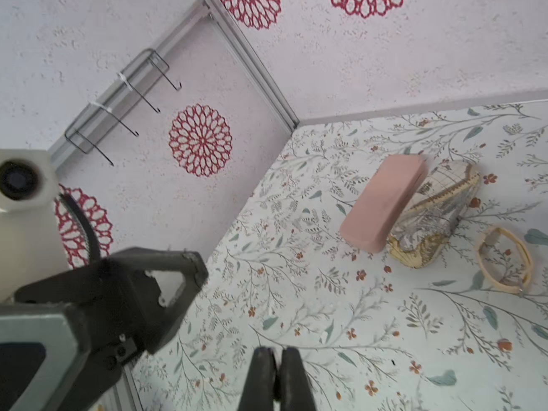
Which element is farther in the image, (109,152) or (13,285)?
(109,152)

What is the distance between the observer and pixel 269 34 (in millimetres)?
674

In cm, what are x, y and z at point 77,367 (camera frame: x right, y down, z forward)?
(-6.9, 5.3, 9.9)

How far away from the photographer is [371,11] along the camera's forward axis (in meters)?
0.496

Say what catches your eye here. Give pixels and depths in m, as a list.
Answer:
- pink block [383, 202]: 0.425 m

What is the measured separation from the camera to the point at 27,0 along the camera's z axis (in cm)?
50.7

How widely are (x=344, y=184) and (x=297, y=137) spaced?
0.275 metres

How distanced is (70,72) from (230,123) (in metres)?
0.357

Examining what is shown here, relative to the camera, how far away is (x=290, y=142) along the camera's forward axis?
30.95 inches

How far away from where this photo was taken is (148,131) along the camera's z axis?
0.654 m

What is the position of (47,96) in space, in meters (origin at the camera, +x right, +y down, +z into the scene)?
(-0.430, -0.194, 0.541)

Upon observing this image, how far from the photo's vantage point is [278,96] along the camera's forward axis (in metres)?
0.822

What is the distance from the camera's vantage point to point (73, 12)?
1.790ft

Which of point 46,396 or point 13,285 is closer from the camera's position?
point 46,396

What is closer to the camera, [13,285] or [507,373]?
[13,285]

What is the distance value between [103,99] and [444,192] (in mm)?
633

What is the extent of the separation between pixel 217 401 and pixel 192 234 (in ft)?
1.309

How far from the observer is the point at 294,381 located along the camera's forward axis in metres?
0.076
